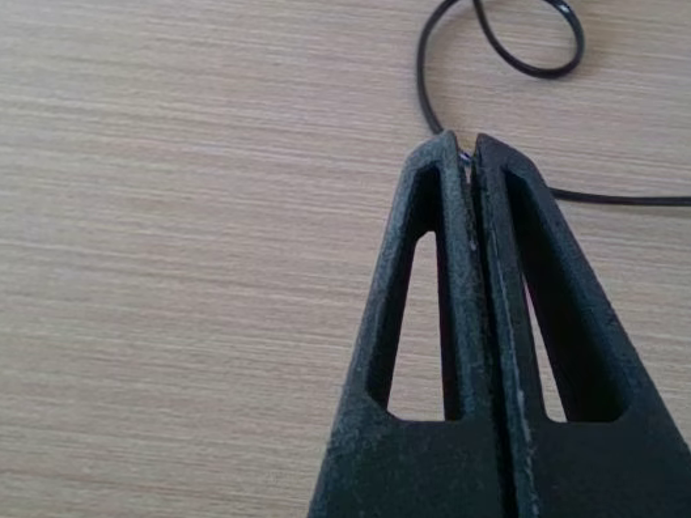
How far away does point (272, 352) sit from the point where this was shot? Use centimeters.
26.8 centimeters.
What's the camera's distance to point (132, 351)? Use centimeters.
26.7 centimeters.
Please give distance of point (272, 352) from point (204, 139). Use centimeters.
9.4 centimeters.
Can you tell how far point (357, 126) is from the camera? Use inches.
12.8 inches.
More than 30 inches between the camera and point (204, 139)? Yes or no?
No.
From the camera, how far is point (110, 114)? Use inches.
12.8 inches.
